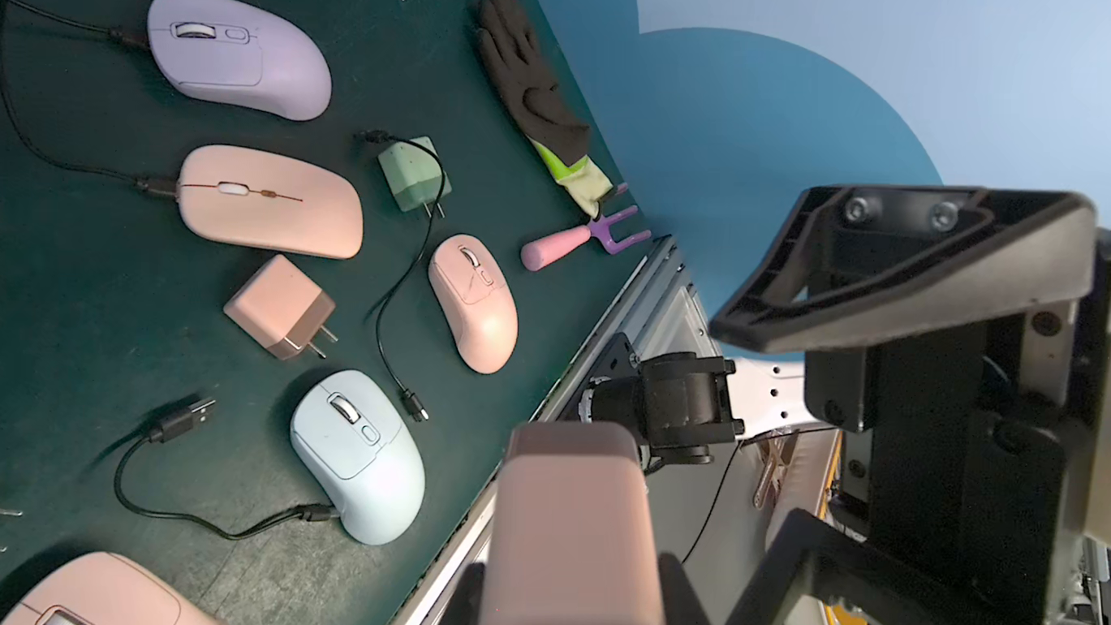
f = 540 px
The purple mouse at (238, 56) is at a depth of 32 cm.
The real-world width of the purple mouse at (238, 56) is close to 6 cm.
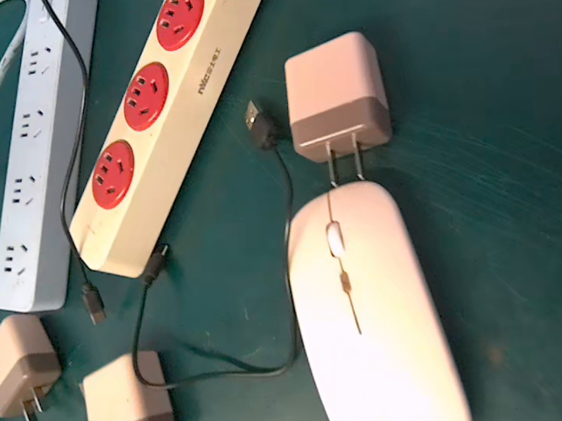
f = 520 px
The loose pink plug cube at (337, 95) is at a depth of 23 cm.
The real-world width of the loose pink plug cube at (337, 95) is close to 4 cm.
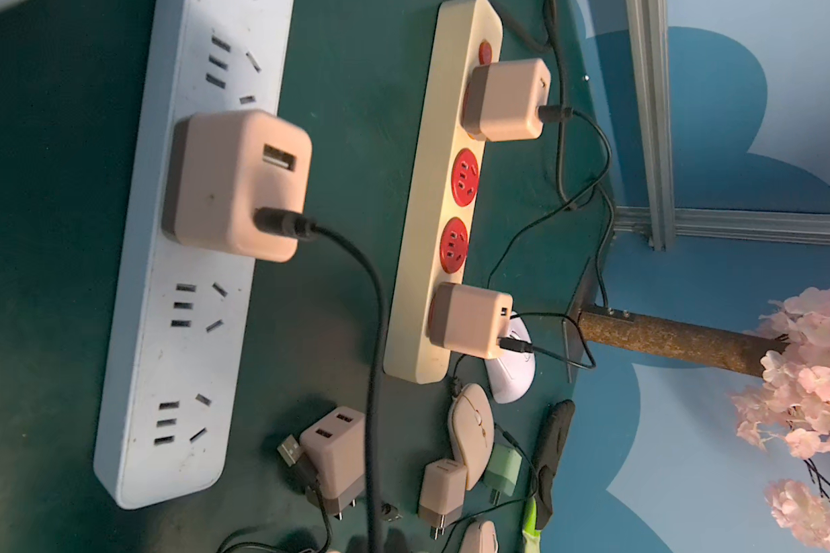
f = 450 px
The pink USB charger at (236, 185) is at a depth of 13 cm.
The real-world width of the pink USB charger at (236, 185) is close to 5 cm.
